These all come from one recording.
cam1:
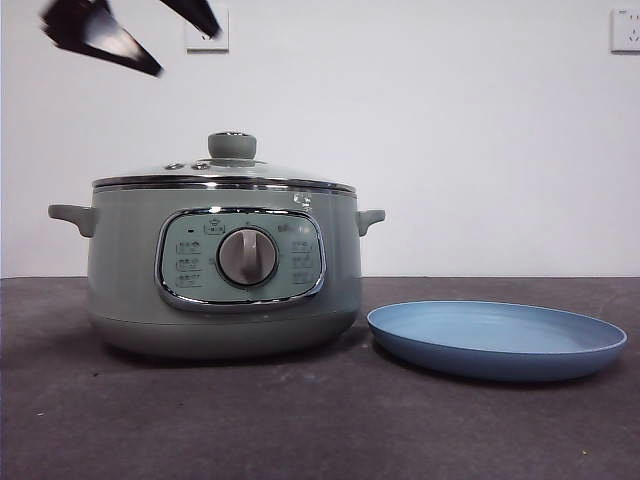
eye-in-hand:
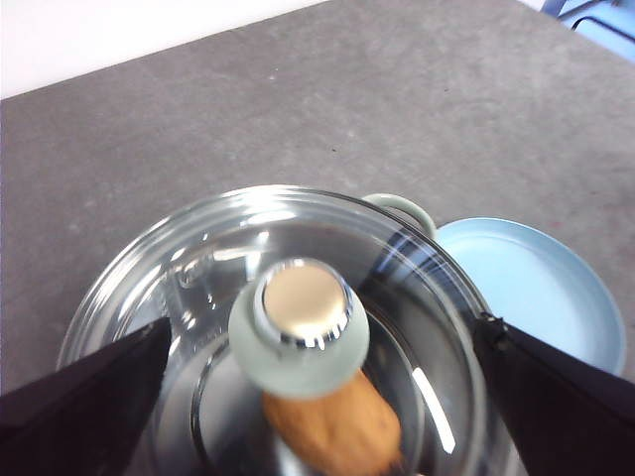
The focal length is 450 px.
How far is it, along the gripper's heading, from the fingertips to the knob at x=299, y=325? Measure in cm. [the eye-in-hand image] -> Approximately 6.2cm.
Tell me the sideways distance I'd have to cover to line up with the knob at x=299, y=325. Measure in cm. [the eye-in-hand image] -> Left 1.2cm.
